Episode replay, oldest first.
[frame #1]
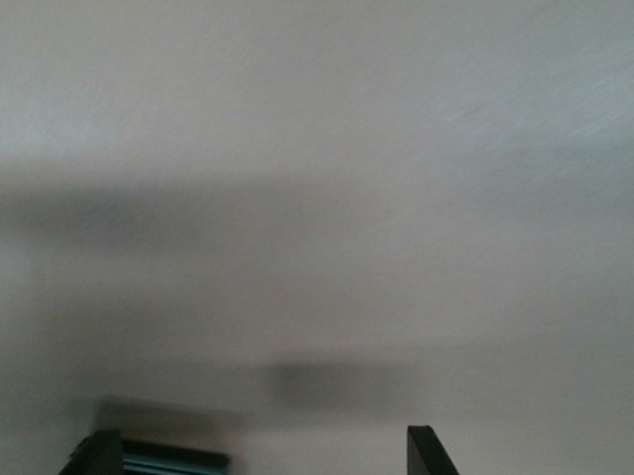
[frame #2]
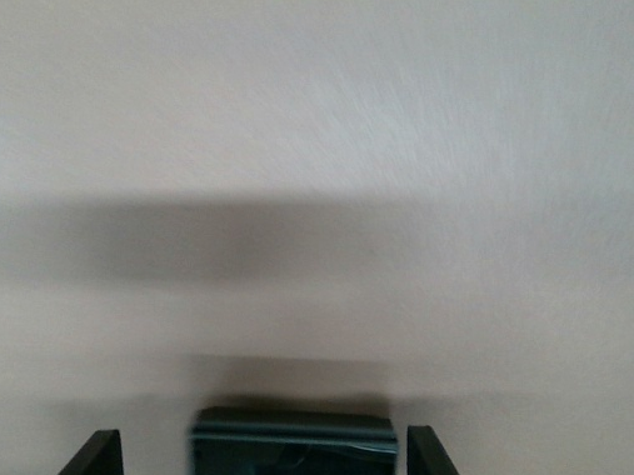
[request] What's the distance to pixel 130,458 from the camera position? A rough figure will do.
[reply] About 18 cm
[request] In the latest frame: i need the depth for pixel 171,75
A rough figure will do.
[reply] About 16 cm
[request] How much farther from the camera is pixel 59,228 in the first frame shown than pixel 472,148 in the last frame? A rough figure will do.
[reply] 4 cm
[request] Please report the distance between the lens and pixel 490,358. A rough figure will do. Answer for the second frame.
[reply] About 18 cm
